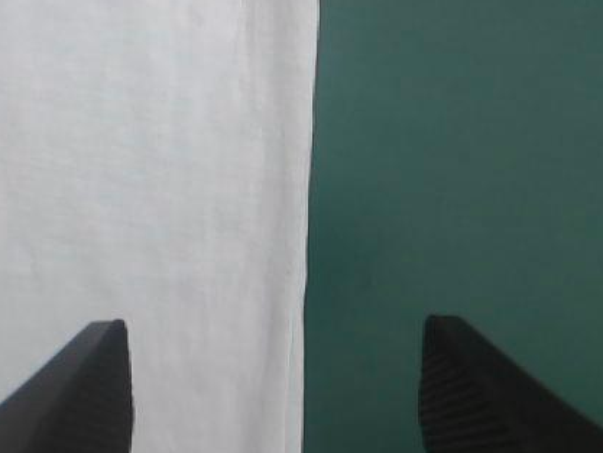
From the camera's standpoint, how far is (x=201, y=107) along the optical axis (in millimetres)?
261

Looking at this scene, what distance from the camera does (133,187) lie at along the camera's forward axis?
0.261 m

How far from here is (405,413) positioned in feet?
0.930

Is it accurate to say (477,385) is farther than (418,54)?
No

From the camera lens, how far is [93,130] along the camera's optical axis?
26.0 cm

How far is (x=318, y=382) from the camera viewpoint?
0.921 feet

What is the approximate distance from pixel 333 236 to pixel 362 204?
1.7 centimetres

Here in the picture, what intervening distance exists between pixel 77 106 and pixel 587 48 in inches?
7.71

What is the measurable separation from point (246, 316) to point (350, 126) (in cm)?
8.3

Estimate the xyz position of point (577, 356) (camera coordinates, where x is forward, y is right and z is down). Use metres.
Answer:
(0.285, 0.105, 0.049)

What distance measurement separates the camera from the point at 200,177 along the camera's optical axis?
0.864ft

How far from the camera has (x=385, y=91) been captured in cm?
27.7

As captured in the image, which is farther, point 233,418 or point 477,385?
point 233,418

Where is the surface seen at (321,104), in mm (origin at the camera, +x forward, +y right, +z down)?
(275, 8, -47)

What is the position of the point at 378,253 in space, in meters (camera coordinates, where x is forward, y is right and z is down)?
(0.279, 0.029, 0.010)

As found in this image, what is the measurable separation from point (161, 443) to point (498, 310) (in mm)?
136

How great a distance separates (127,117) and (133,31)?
33 millimetres

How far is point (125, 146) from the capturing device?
0.853 feet

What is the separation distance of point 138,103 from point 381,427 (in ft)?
0.506

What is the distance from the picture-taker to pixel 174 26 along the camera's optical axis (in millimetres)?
260

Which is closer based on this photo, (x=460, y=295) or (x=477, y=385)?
(x=477, y=385)
